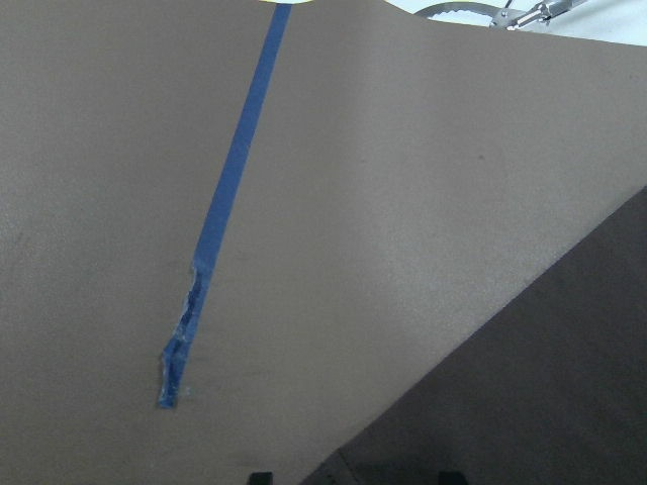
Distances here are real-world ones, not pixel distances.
the point at [291, 106] to the point at [104, 271] straight line: 12.7 centimetres.
the point at [63, 389] to the point at [413, 248] straight line: 14.8 centimetres.
the point at [404, 132] to the point at [276, 132] straight line: 6.7 centimetres.
farther one between the point at [291, 106] and the point at [413, 248]: The point at [291, 106].
closer to camera (the point at [404, 132] vs the point at [63, 389]): The point at [63, 389].
the point at [276, 132] z-depth: 24.3 centimetres.
the point at [104, 271] camera depth: 19.5 centimetres.
